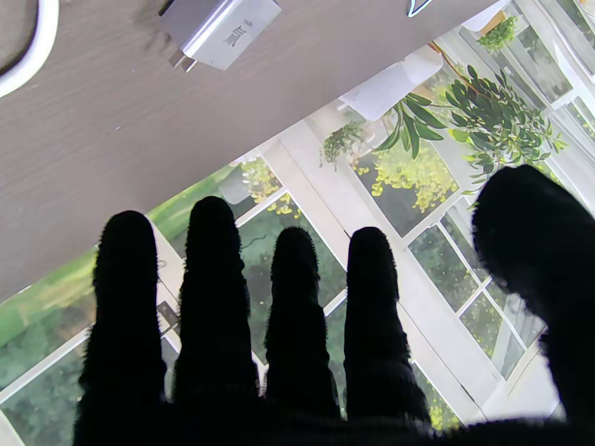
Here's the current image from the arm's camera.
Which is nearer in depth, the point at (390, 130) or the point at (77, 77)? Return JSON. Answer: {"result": "point at (77, 77)"}
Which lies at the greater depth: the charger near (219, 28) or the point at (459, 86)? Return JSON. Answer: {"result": "point at (459, 86)"}
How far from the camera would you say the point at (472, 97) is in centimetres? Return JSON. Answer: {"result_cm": 78.9}
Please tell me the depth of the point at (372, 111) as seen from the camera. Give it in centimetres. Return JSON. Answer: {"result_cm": 67.3}
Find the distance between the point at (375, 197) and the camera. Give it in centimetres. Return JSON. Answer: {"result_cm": 66.2}
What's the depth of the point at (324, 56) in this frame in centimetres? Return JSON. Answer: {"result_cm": 40.1}
